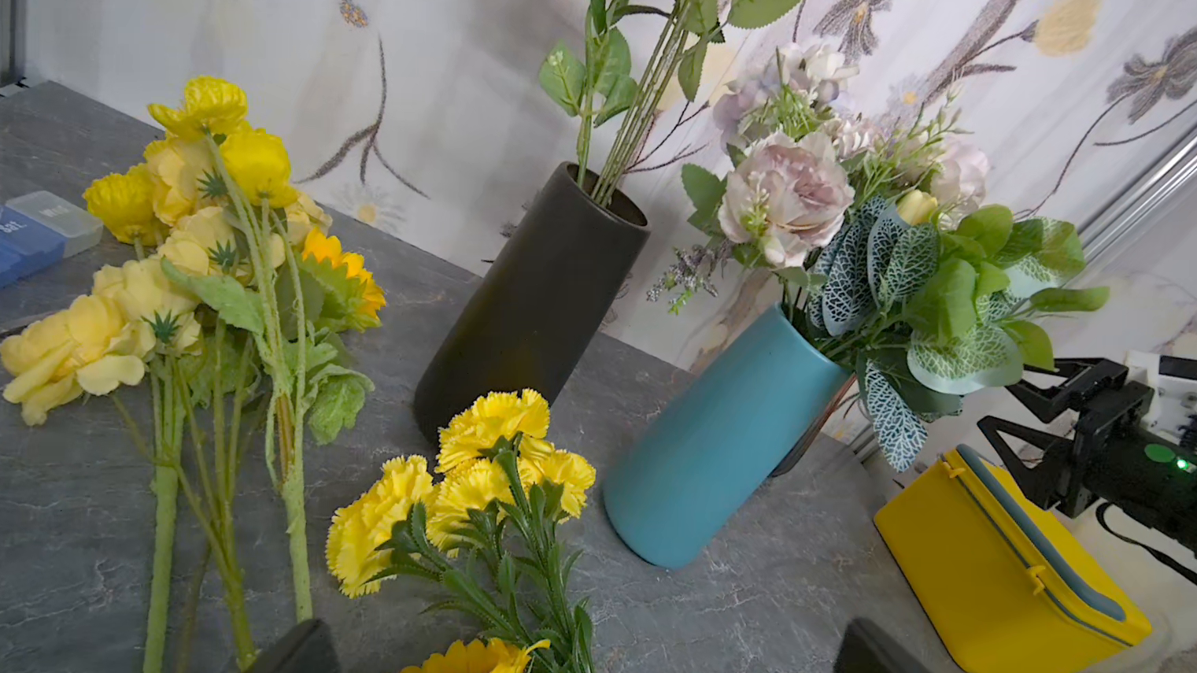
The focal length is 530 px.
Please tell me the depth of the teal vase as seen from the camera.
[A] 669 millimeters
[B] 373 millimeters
[B] 373 millimeters
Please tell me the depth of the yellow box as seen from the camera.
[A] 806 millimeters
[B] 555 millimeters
[B] 555 millimeters
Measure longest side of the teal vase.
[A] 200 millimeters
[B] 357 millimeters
[A] 200 millimeters
